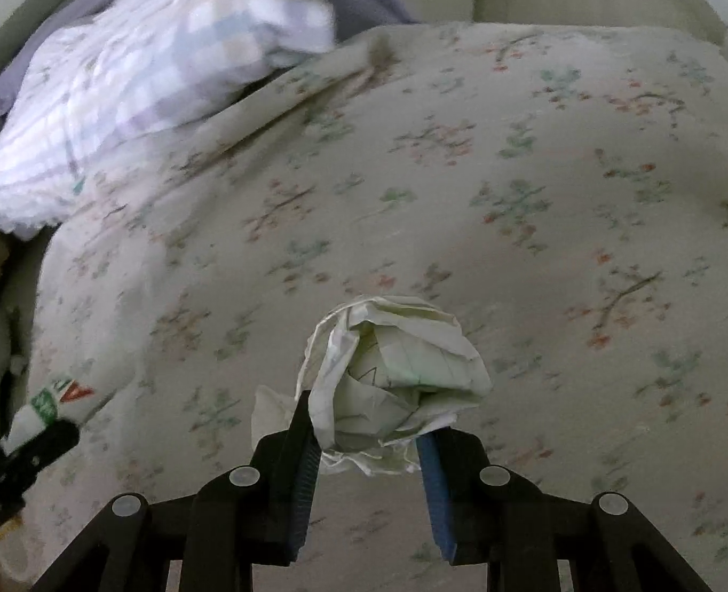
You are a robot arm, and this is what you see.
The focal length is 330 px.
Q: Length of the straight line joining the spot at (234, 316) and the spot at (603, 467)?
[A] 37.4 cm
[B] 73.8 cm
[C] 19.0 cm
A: C
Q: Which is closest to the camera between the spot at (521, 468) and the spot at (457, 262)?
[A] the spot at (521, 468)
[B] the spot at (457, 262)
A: A
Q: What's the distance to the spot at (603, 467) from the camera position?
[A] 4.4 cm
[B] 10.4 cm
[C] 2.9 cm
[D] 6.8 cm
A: B
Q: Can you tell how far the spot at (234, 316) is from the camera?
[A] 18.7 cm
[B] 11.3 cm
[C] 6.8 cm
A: A
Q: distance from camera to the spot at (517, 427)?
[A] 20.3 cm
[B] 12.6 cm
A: B
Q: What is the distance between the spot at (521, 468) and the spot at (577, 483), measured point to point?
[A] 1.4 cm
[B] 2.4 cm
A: B
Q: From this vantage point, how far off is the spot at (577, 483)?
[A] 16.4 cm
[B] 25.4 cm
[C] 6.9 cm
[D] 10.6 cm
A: D
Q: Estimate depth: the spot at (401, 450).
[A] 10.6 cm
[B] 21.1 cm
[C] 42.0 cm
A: A
